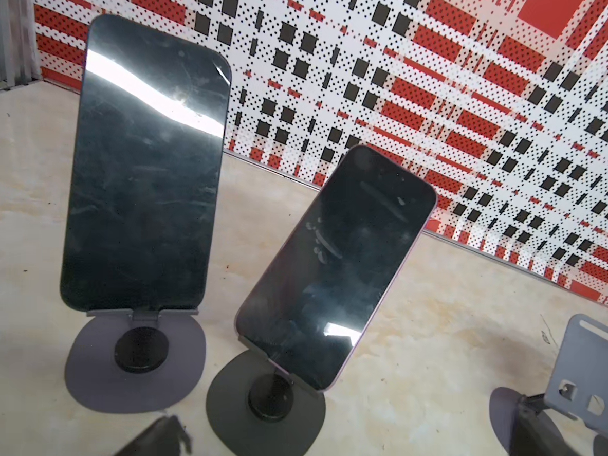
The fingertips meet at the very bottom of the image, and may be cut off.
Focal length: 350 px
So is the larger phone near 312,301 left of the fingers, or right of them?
Left.
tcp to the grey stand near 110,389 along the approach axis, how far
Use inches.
Approximately 3.8 inches.
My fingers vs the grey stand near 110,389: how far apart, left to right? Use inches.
Left by 5.8 inches.
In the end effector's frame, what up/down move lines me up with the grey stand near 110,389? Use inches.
Down by 3.6 inches.
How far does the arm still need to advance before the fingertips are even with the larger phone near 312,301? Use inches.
Approximately 4.6 inches.
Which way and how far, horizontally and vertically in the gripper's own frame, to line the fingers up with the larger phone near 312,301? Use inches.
Left by 0.7 inches and down by 1.6 inches.
